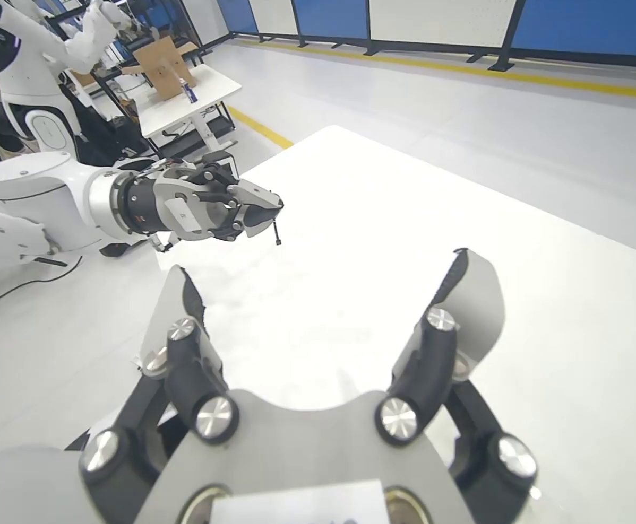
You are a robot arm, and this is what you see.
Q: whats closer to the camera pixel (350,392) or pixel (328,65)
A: Pixel (350,392)
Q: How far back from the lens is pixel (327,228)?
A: Approximately 0.46m
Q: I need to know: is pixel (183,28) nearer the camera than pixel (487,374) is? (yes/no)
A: No
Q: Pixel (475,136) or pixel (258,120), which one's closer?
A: Pixel (475,136)
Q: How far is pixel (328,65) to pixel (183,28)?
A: Approximately 3.09m
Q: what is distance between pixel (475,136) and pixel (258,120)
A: Approximately 1.87m
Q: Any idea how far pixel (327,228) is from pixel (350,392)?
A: Approximately 0.28m
